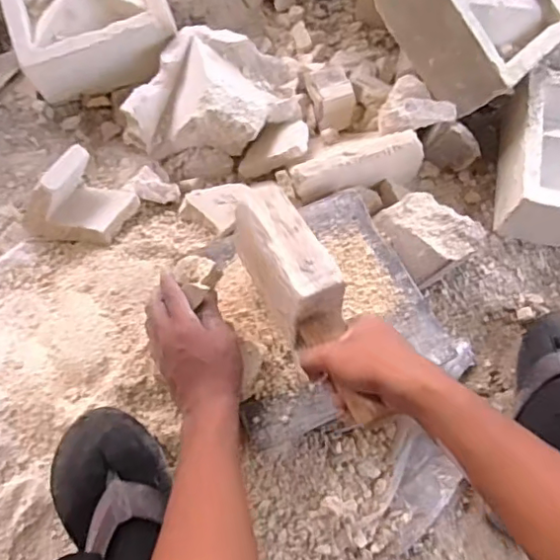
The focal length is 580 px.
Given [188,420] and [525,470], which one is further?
[188,420]

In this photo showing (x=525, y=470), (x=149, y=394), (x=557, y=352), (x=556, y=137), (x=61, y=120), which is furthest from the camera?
(x=61, y=120)

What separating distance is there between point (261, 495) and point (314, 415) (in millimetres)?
99

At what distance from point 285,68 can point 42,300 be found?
0.419 meters

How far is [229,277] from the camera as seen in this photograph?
66.9cm

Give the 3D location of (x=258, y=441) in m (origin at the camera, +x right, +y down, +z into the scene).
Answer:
(-0.021, 0.168, 0.592)

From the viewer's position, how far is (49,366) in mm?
610

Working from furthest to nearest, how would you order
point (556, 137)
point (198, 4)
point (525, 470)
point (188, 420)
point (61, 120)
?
point (198, 4) > point (61, 120) > point (556, 137) > point (188, 420) > point (525, 470)

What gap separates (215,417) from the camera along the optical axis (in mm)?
489

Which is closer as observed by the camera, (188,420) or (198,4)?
(188,420)

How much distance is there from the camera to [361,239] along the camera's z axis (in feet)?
2.275

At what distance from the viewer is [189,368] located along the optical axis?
1.740ft

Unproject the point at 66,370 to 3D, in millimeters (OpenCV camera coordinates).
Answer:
(-219, 95, 607)

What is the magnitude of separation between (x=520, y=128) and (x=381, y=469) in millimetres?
465

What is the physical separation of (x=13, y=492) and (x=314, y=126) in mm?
574

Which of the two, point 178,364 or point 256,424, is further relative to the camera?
point 256,424

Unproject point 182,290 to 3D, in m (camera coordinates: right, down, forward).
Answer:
(-0.094, 0.012, 0.570)

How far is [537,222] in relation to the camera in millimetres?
783

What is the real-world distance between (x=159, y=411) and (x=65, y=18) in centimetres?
53.0

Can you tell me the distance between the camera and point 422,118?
739mm

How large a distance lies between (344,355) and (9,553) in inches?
15.18

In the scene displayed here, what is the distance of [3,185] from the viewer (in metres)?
0.791

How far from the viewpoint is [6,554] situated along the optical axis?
56.4 cm
